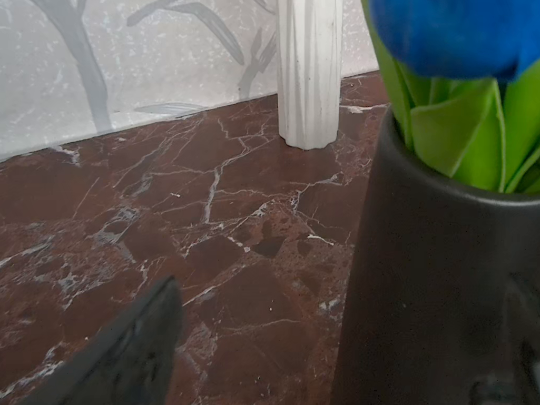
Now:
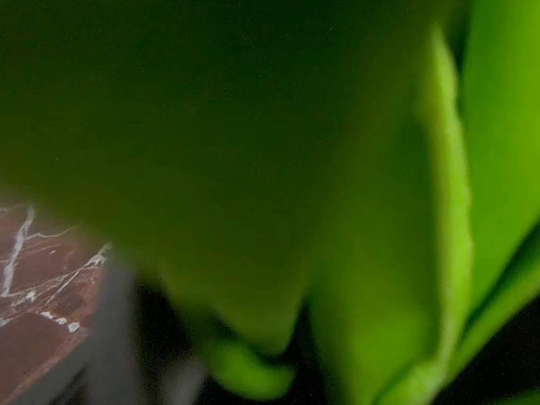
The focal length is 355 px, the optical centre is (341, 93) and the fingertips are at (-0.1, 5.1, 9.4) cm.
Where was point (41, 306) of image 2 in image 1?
[227, 233]
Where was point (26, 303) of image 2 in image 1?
[219, 229]
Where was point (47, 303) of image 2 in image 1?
[230, 232]
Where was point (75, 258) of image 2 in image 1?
[245, 209]
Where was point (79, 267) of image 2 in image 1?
[248, 215]
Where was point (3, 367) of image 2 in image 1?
[210, 262]
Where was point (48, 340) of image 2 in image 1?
[233, 253]
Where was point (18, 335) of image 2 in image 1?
[216, 247]
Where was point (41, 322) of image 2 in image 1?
[228, 242]
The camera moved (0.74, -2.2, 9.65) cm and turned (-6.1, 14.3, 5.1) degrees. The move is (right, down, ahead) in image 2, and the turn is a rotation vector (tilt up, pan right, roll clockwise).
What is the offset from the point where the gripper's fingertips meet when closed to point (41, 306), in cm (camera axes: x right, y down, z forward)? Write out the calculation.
Match in image 1: (227, 233)
Lens distortion: small
Without the rotation = (227, 233) rotated by (6.1, -14.3, -5.1) degrees = (139, 218)
Disparity in x = 139 - 41 = 98 px
Pixels from centre = 139 - 341 = -202 px
Depth = (focal length * move right - pixels from centre * move ahead) / disparity = (355 * 0.74 - (-202) * 9.65) / 98 = (262.7 - (-1949.3)) / 98 = 2212 / 98 = 22.6 cm
Right of the camera: about -19.2 cm
Down from the camera: about 12.7 cm
From the fingertips = (right, down, depth) - fingertips = (-19.2, 12.7, 22.6) - (-0.1, 5.1, 9.4) = (-19.1, 7.6, 13.2) cm
Between the fingers? no
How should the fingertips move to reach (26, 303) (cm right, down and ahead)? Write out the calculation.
Match in image 1: (219, 229)
Lens distortion: small
Without the rotation = (219, 229) rotated by (6.1, -14.3, -5.1) degrees = (128, 216)
Disparity in x = 128 - 26 = 102 px
Pixels from centre = 128 - 341 = -213 px
Depth = (focal length * move right - pixels from centre * move ahead) / disparity = (355 * 0.74 - (-213) * 9.65) / 102 = (262.7 - (-2055.45)) / 102 = 2318.15 / 102 = 22.7 cm
Right of the camera: about -20.2 cm
Down from the camera: about 12.6 cm
From the fingertips = (right, down, depth) - fingertips = (-20.2, 12.6, 22.7) - (-0.1, 5.1, 9.4) = (-20.1, 7.5, 13.3) cm
Between the fingers? no
